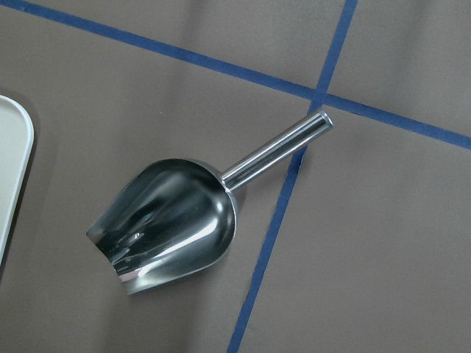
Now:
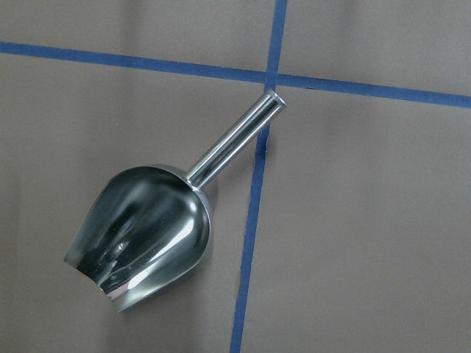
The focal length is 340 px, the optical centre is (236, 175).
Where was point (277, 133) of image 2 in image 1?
[314, 151]
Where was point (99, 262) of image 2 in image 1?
[117, 245]
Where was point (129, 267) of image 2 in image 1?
[146, 253]
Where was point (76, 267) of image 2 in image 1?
[95, 243]
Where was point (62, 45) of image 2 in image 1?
[123, 27]
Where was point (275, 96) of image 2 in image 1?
[325, 116]
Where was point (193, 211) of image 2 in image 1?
[219, 211]
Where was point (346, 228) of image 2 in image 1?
[364, 256]
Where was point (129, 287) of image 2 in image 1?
[141, 272]
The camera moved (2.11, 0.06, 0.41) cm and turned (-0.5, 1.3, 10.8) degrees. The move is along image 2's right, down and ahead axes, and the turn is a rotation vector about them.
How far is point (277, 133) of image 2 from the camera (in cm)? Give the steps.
Same point in image 1: (314, 151)
Lens distortion: small
Without the rotation = (314, 151) rotated by (0.5, -1.3, -10.8) degrees = (300, 135)
Shift in x = 300 - 277 = 23 px
Pixels from centre = 300 - 236 = 64 px
Depth = (focal length * move right - pixels from centre * move ahead) / shift = (340 * 2.11 - 64 * 0.41) / 23 = (717.4 - 26.24) / 23 = 691.16 / 23 = 30.1 cm
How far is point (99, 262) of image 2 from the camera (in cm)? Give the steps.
Same point in image 1: (117, 245)
Lens distortion: small
Without the rotation = (117, 245) rotated by (0.5, -1.3, -10.8) degrees = (124, 264)
Shift in x = 124 - 99 = 25 px
Pixels from centre = 124 - 236 = -112 px
Depth = (focal length * move right - pixels from centre * move ahead) / shift = (340 * 2.11 - (-112) * 0.41) / 25 = (717.4 - (-45.92)) / 25 = 763.32 / 25 = 30.5 cm
